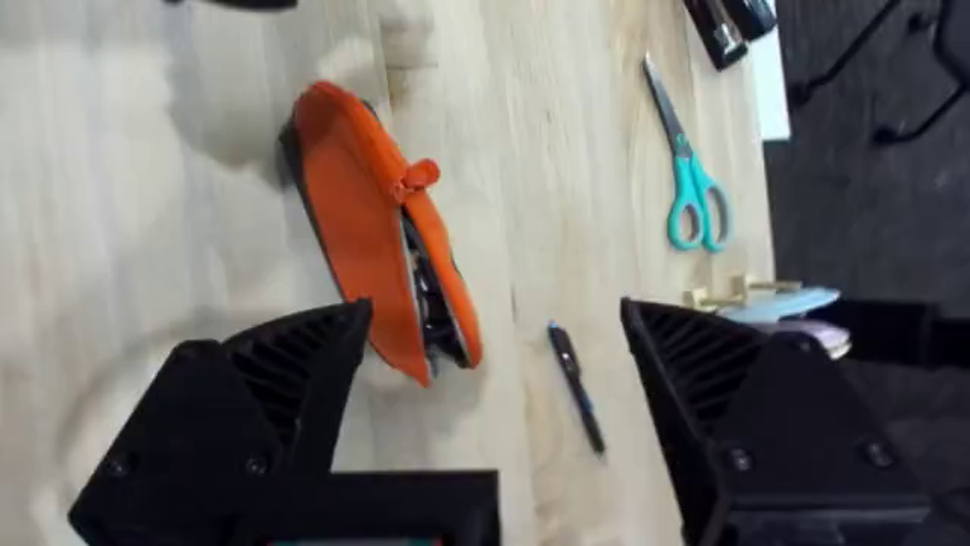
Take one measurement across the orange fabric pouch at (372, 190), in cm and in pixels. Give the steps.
Real size ≈ 21.1 cm
Endpoints: (326, 82), (441, 352)
Size in the image = √((441 − 326)² + (352 − 82)²) = 293 px
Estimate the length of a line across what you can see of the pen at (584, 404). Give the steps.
Real size ≈ 13.7 cm
Endpoints: (553, 322), (603, 454)
Size in the image = √((603 − 553)² + (454 − 322)²) = 141 px
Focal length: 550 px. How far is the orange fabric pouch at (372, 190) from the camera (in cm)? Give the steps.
Depth = focal length × real size ÷ size in the image = 550 × 21.1 ÷ 293 = 39.6 cm
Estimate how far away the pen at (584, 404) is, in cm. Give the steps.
Depth = focal length × real size ÷ size in the image = 550 × 13.7 ÷ 141 = 53.4 cm
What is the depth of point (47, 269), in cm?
37.0
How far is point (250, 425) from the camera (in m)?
0.14
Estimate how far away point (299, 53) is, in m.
0.43
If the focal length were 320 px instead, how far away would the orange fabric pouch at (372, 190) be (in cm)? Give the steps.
Depth = focal length × real size ÷ size in the image = 320 × 21.1 ÷ 293 = 23.0 cm
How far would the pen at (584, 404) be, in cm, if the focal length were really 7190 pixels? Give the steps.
Depth = focal length × real size ÷ size in the image = 7190 × 13.7 ÷ 141 = 698.6 cm
